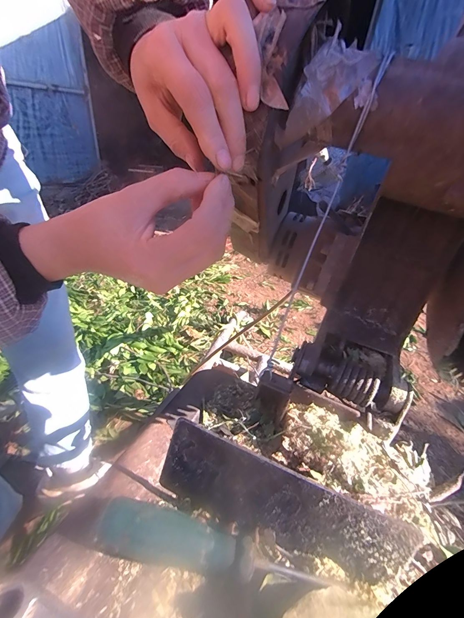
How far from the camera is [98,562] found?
16.9cm

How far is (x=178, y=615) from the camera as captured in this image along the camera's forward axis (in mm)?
158

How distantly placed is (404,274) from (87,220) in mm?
311

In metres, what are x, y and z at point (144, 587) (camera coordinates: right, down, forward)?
(-0.050, 0.158, 0.165)

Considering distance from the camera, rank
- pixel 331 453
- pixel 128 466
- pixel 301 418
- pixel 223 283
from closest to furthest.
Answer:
pixel 128 466 < pixel 331 453 < pixel 301 418 < pixel 223 283

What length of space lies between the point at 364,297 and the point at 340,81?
0.737 ft

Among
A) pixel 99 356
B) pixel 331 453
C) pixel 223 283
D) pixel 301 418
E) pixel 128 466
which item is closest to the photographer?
pixel 128 466

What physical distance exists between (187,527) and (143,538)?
0.082 feet

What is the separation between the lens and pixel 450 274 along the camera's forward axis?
271 mm

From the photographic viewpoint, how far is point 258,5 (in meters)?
0.17

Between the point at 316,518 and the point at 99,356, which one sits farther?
the point at 99,356

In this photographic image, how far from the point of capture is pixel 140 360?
1200 mm

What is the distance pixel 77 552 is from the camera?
169mm

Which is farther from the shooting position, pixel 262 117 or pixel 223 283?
pixel 223 283

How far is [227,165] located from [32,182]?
0.46 m

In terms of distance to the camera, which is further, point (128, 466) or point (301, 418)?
point (301, 418)

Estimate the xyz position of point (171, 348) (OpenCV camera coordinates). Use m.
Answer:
(-0.270, 0.176, 1.288)

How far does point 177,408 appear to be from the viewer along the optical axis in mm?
288

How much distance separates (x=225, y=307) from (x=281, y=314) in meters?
0.31

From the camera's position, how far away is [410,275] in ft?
1.01

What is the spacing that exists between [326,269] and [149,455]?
24.8cm

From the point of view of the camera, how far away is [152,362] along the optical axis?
119.4cm

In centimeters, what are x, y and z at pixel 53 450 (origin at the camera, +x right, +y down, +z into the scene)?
(-42.0, 33.3, 67.9)
